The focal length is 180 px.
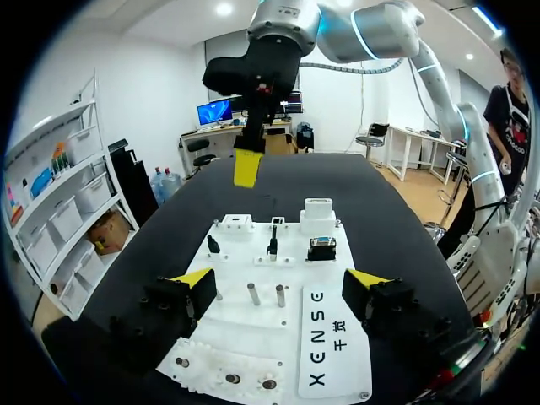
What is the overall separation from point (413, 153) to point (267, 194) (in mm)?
2991

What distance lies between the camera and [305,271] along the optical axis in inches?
9.27

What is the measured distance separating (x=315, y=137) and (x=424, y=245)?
282.4 cm

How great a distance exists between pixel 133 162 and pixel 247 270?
68.38 inches

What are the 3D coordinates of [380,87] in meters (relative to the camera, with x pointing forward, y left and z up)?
(1.962, -1.598, 1.855)

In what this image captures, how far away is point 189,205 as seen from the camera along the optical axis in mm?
437

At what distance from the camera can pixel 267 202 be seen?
42.0 centimetres

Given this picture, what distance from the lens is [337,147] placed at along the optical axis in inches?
109.63

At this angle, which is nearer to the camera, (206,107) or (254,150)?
(254,150)

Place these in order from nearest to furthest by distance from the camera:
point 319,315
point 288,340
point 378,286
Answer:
point 378,286 < point 288,340 < point 319,315

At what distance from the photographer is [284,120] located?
2.306m

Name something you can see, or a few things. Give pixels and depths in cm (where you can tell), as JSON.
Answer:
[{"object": "board", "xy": [254, 338], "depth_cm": 15.4}, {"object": "short black plug", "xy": [272, 246]}]

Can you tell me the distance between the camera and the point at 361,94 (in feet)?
7.394

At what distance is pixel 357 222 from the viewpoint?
0.328 m

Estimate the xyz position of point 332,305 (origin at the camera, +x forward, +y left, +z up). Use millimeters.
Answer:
(182, -64, -119)

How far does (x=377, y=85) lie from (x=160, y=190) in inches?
133.98

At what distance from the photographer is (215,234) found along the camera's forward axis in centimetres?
32.0

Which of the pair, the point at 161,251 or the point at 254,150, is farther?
the point at 161,251
